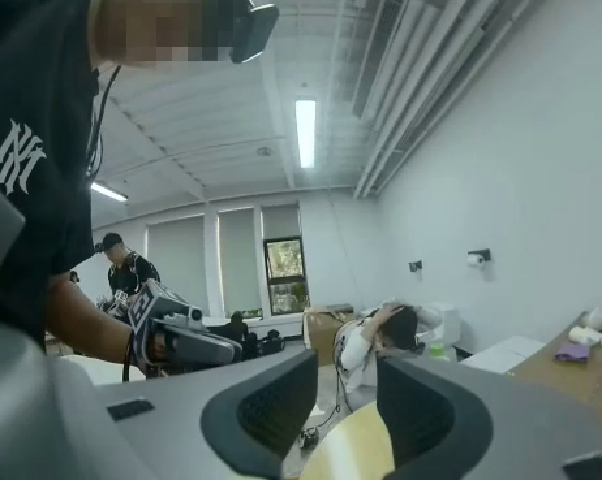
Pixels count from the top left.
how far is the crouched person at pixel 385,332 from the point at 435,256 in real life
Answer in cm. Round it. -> 145 cm.
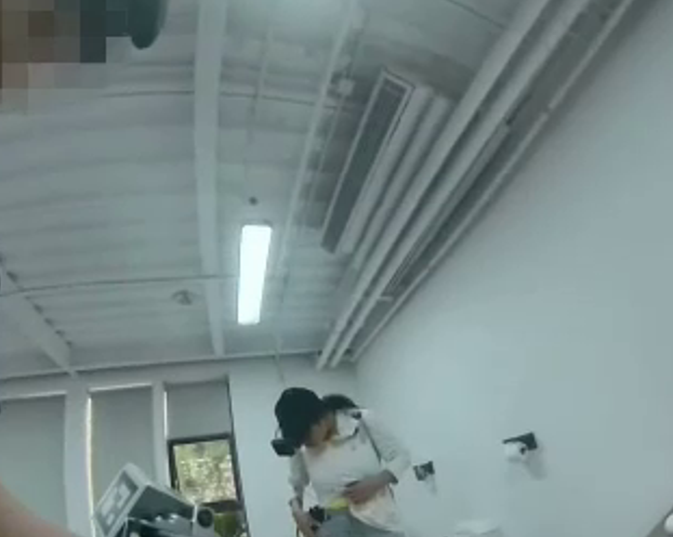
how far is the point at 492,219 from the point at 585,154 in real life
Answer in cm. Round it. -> 69 cm.
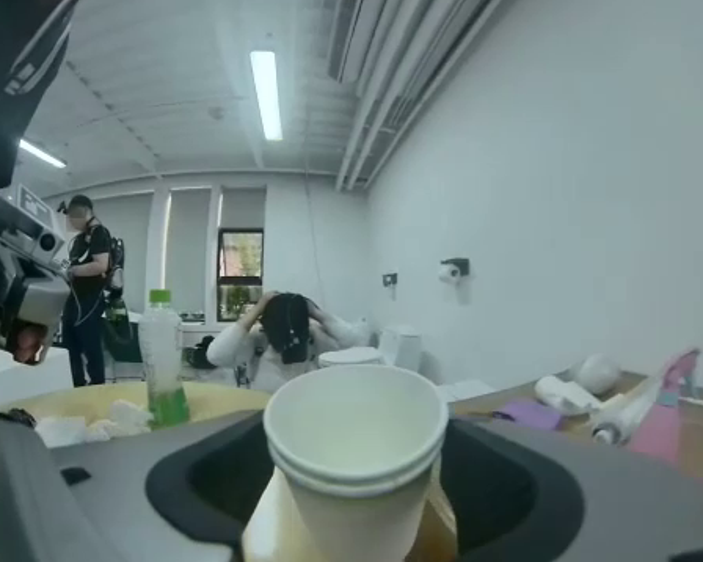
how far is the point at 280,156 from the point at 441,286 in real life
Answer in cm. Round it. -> 275 cm.
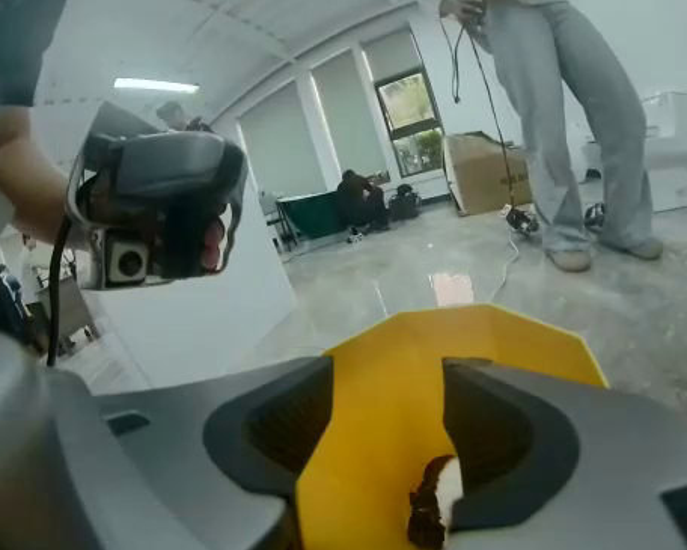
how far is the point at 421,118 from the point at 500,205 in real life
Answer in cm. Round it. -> 187 cm.
